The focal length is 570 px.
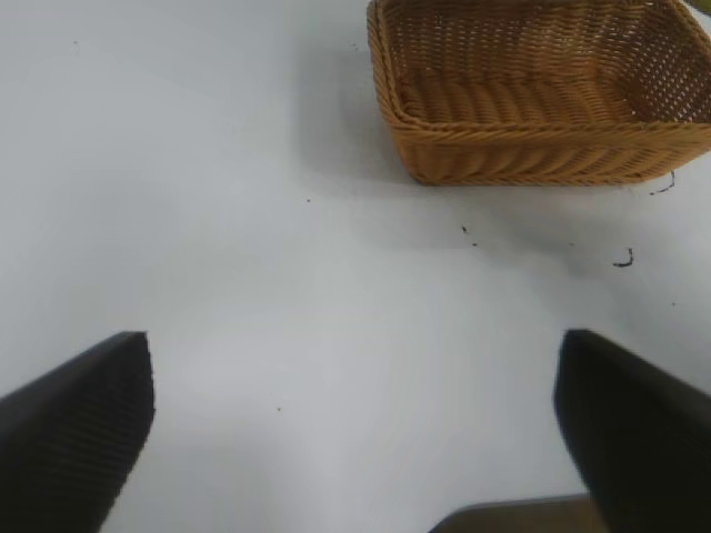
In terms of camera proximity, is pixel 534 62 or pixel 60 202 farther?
pixel 534 62

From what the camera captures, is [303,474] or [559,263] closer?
[303,474]

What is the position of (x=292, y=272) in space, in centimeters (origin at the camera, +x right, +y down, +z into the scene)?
(-4.6, 1.4, 37.9)

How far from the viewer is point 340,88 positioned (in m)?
0.499

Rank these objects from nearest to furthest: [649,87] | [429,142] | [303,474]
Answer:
[303,474]
[429,142]
[649,87]

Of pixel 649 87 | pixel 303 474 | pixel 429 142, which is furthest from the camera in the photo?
pixel 649 87

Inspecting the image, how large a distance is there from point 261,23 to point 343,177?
21.0cm

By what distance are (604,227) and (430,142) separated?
0.156 metres

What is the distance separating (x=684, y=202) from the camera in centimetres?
44.4

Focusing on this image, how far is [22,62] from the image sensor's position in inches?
19.24

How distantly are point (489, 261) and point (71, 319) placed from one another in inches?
10.57

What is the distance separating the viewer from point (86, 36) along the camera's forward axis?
515mm

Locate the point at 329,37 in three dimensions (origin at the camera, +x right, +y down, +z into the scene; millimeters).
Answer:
(-31, -201, 539)

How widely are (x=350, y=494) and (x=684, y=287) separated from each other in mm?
265

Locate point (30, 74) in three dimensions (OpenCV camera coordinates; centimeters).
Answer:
(-27.5, -14.7, 48.0)

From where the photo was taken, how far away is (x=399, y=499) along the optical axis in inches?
11.78

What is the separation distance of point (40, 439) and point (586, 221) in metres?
0.401

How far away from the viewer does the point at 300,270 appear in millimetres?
381

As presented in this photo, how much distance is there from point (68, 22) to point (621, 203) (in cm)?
50.1

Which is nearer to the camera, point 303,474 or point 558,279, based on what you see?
point 303,474

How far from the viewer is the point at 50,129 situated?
0.444 meters

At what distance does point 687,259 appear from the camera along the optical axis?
1.344ft

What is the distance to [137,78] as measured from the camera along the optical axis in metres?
0.487
